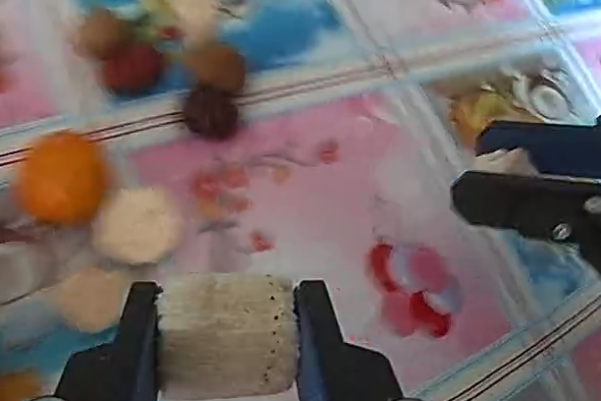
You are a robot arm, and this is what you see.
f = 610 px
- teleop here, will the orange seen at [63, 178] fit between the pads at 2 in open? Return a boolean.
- true
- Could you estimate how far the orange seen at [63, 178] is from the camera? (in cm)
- I'd estimate 19.2 cm.
